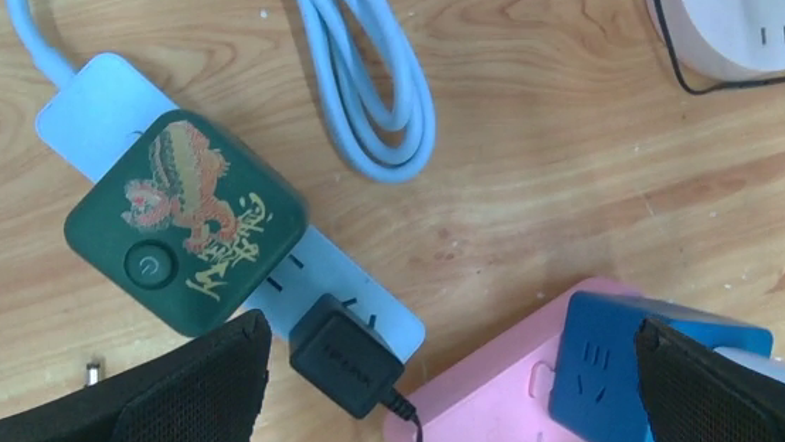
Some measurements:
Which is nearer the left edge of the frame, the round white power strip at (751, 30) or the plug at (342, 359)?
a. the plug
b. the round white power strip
a. the plug
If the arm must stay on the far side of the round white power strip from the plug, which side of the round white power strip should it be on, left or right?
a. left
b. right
b. right
